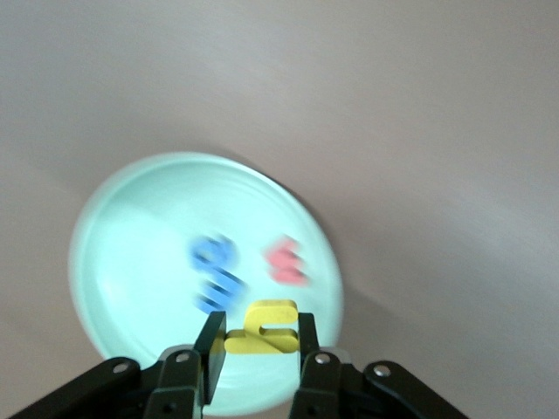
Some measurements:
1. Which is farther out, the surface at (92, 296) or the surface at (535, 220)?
The surface at (92, 296).
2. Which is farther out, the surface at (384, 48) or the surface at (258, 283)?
The surface at (258, 283).
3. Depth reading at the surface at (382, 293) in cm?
25.4 cm.
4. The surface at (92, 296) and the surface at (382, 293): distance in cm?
22.6 cm.
